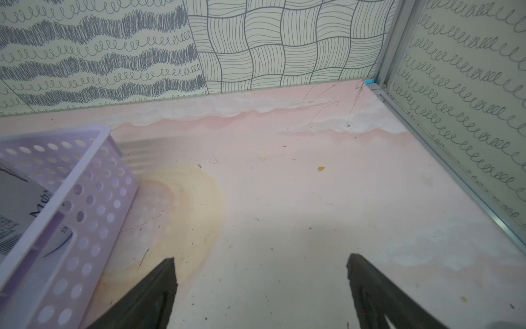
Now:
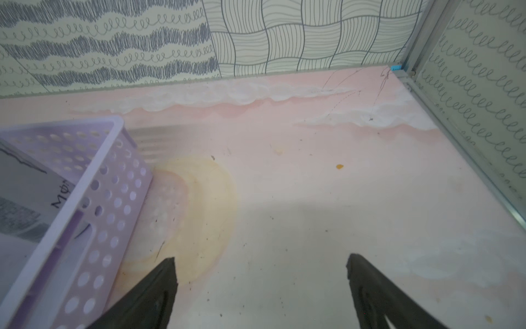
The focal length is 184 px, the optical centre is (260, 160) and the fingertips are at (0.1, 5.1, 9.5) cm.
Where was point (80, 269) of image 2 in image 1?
[57, 276]
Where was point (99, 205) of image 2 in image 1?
[81, 210]
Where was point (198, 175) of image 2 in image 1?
[184, 182]
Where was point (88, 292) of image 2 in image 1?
[64, 303]
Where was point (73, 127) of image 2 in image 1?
[58, 136]
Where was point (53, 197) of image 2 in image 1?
[32, 207]
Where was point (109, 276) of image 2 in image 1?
[88, 286]
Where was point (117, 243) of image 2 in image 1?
[98, 251]
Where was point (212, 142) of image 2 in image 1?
[199, 151]
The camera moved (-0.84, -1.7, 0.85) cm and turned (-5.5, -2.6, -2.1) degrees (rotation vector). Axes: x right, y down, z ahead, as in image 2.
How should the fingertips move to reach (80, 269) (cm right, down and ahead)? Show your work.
In image 1: (57, 276)
Lens distortion: small
With the camera's turn undone = (57, 276) rotated by (5.5, 2.6, 2.1) degrees = (81, 242)
Disparity in y = 242 − 269 = -27 px
Pixels from centre = 242 − 160 = 82 px
Depth = (focal length × move down − pixels from centre × move ahead) ÷ disparity = (184 × (-1.7) − 82 × 0.85) ÷ (-27) = (-312.8 − 69.7) ÷ (-27) = -382.5 ÷ (-27) = 14.2 cm
Right of the camera ≈ -13.9 cm
Down from the camera ≈ 7.8 cm
Offset = (right, down, depth) − fingertips = (-13.9, 7.8, 14.2) − (0.1, 5.1, 9.5) = (-14.0, 2.7, 4.7) cm
Is that point where the fingertips would close? no
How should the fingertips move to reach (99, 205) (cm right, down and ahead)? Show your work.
In image 1: (81, 210)
Lens distortion: small
With the camera's turn undone = (81, 210) rotated by (5.5, 2.6, 2.1) degrees = (98, 184)
Disparity in y = 184 − 205 = -21 px
Pixels from centre = 184 − 160 = 24 px
Depth = (focal length × move down − pixels from centre × move ahead) ÷ disparity = (184 × (-1.7) − 24 × 0.85) ÷ (-21) = (-312.8 − 20.4) ÷ (-21) = -333.2 ÷ (-21) = 15.9 cm
Right of the camera ≈ -13.9 cm
Down from the camera ≈ 3.6 cm
Offset = (right, down, depth) − fingertips = (-13.9, 3.6, 15.9) − (0.1, 5.1, 9.5) = (-14.0, -1.5, 6.4) cm
Is that point where the fingertips would close? no
